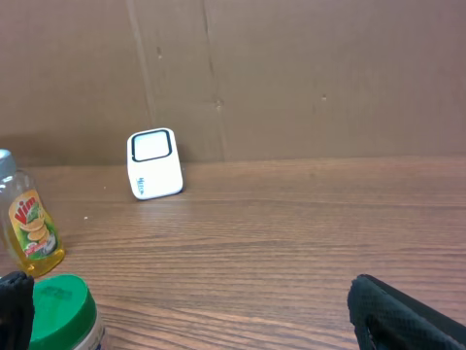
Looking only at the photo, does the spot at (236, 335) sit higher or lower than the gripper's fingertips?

Lower.

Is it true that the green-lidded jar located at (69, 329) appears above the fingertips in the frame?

No.

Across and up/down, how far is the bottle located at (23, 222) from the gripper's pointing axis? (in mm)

215mm to the left and 140mm down.

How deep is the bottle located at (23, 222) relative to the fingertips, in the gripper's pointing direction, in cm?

25cm.

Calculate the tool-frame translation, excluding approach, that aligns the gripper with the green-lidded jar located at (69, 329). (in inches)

4in to the left and 5in down.

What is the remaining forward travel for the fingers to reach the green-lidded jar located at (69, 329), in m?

0.09m.

